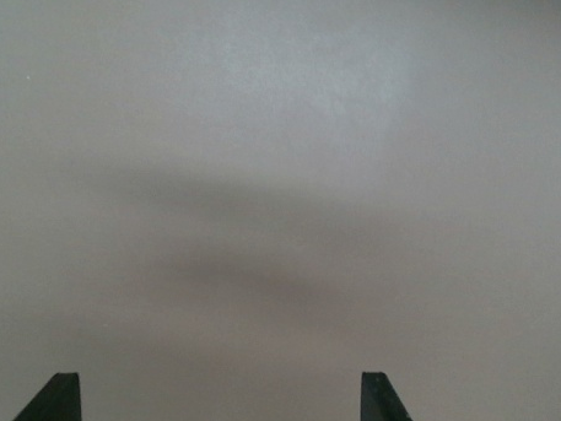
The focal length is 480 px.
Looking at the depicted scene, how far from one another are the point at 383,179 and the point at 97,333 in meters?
0.363

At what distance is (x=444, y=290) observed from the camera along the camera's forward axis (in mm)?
527

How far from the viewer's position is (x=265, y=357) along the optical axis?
1.770ft

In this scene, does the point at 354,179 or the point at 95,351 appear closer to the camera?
the point at 354,179

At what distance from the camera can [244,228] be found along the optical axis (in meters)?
0.515

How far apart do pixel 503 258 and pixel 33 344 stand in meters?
0.536

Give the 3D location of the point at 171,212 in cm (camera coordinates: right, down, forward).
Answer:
(-11.9, 0.3, 51.2)

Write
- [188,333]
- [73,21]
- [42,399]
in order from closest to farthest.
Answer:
[42,399]
[73,21]
[188,333]

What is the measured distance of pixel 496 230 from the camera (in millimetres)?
515

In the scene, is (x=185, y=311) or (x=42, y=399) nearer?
(x=42, y=399)

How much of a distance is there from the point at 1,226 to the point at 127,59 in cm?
23.5

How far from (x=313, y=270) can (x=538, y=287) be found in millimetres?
241

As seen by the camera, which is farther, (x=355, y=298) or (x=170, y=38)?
(x=355, y=298)

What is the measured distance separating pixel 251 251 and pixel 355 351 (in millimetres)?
163

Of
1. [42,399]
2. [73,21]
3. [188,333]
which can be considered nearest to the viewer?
[42,399]

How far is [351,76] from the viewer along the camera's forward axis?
488mm

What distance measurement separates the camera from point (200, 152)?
1.645 feet

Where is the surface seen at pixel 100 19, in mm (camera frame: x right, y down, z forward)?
(-187, -199, 478)

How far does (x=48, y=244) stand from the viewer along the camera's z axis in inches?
20.40

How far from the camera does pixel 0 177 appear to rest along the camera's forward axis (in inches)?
19.90

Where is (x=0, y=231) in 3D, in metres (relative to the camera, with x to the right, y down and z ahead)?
(-0.315, 0.024, 0.516)

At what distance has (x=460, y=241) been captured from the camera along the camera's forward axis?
1.697 ft

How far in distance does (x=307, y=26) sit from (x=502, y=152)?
0.239 m
